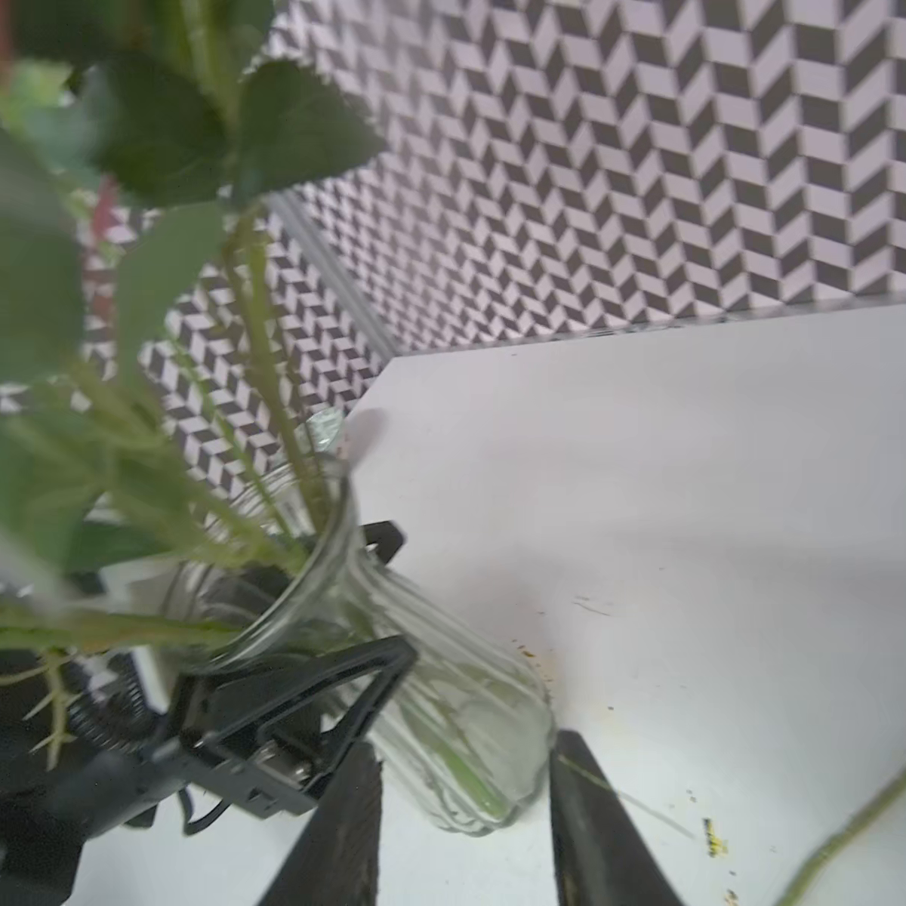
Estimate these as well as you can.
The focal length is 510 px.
Query: What forward distance along the gripper's pointing direction separates the fingertips from the vase?
Result: About 4.3 in
Query: What's the left-right separation from the fingertips to the vase?
Result: 0.8 in right
